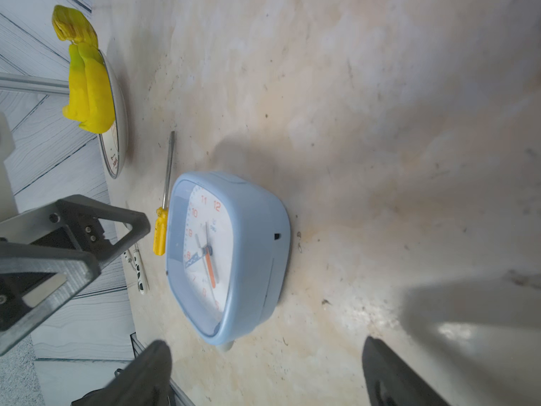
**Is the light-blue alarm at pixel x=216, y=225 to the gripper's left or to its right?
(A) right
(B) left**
(B)

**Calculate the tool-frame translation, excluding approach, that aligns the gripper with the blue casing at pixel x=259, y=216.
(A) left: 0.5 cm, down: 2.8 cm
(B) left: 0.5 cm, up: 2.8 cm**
(B)

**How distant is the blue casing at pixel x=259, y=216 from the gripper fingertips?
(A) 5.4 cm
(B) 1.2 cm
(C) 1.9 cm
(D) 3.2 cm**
(A)

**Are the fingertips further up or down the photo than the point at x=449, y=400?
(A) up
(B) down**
(A)

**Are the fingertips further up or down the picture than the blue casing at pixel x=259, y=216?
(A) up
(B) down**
(B)

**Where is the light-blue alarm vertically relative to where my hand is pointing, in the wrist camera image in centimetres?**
Up: 1.5 cm.

